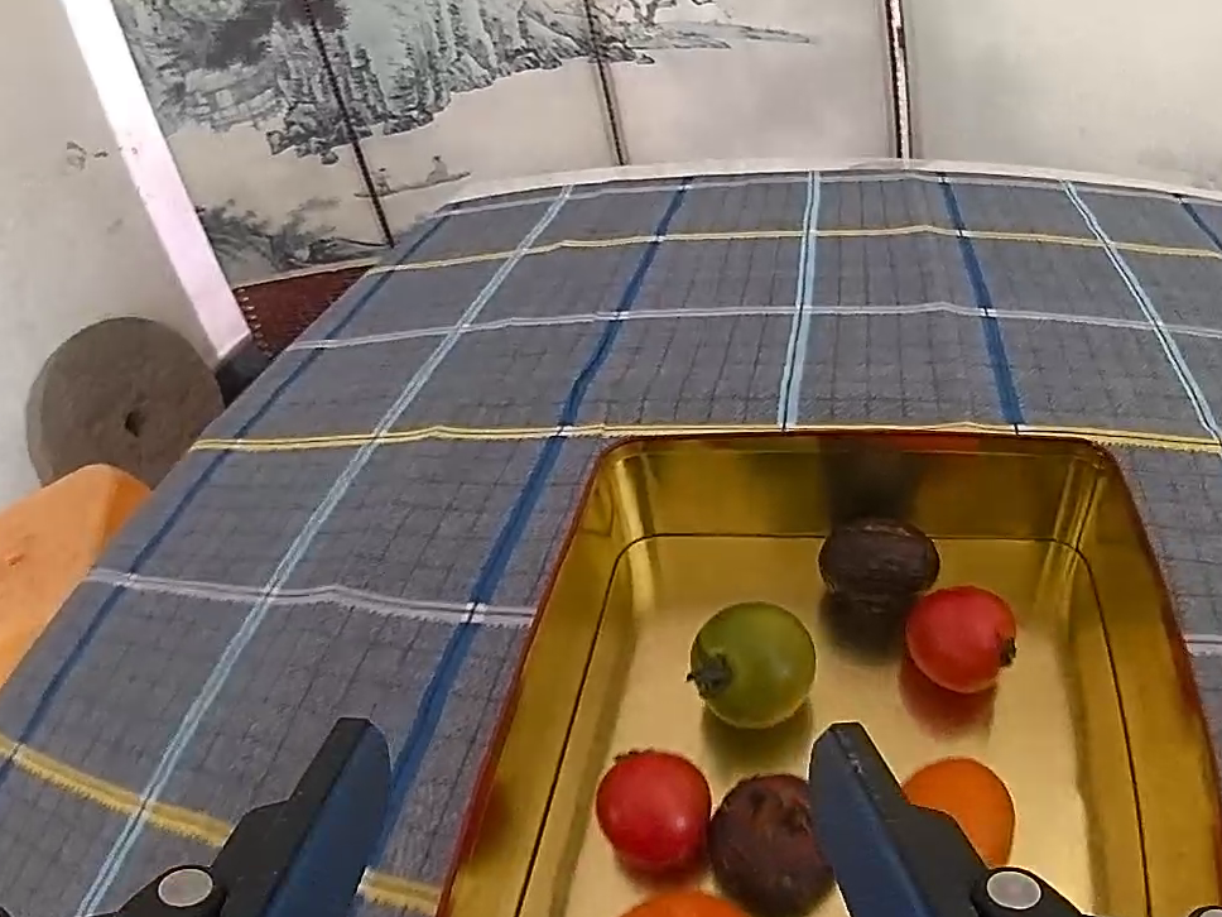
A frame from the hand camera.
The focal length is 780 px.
**Question:** So how far away from us is the orange stool in this picture, in centimeters?
**Answer:** 68.0

**Question:** I'm curious how wide the red tomato @ column 652, row 805 is. Use centimeters.
**Answer:** 2.9

